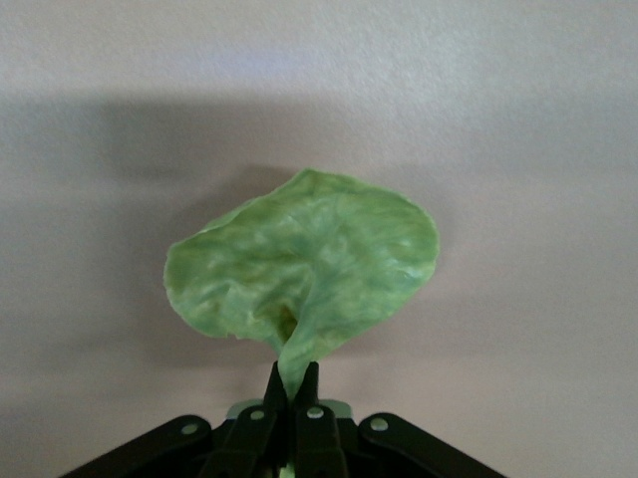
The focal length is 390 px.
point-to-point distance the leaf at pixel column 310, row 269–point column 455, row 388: 11.1 cm.
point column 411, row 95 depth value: 15.3 cm.
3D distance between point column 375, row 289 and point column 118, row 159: 11.6 cm.
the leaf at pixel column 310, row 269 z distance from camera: 15.5 cm.
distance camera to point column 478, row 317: 18.9 cm.
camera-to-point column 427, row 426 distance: 21.0 cm.
